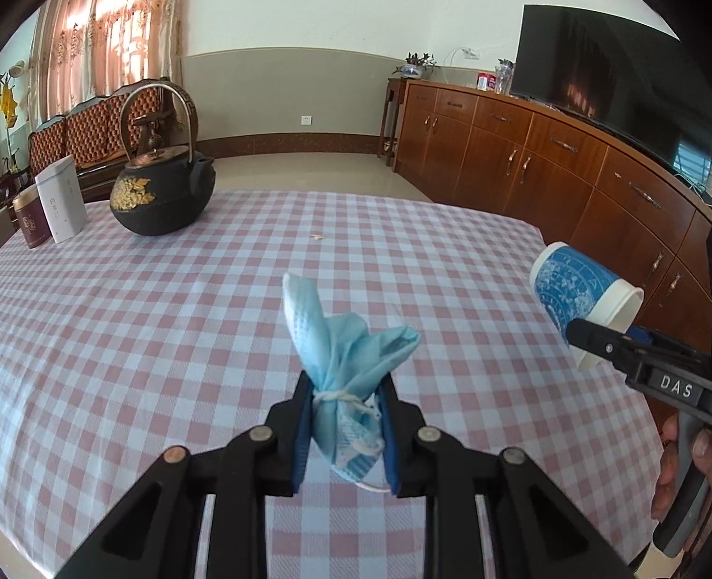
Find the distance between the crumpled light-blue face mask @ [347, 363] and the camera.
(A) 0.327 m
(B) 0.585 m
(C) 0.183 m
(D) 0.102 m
D
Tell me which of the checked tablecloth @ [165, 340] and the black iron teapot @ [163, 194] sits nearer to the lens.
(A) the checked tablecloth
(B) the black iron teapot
A
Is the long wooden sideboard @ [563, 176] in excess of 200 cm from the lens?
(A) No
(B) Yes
A
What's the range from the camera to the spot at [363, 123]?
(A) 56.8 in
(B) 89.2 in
B
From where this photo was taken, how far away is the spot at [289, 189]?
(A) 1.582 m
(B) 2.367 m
A
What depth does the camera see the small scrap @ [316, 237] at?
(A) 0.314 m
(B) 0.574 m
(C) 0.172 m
A
